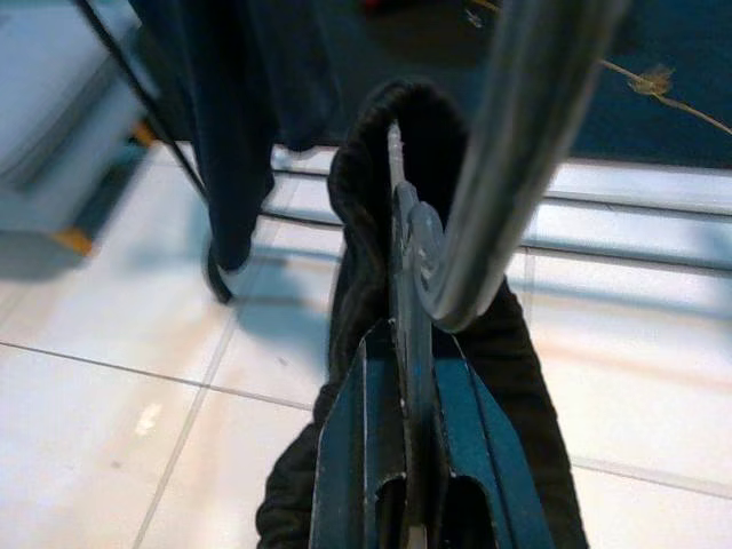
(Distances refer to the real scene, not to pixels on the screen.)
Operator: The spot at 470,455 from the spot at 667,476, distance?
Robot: 75.2 centimeters
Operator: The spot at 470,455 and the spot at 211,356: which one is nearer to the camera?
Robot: the spot at 470,455
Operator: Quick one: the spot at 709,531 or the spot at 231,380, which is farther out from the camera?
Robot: the spot at 231,380
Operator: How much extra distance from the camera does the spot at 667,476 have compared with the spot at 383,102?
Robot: 50.8 centimeters
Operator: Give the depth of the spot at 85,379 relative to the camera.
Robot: 90.4 centimeters
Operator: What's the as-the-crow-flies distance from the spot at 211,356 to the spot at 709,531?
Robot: 81.6 centimeters
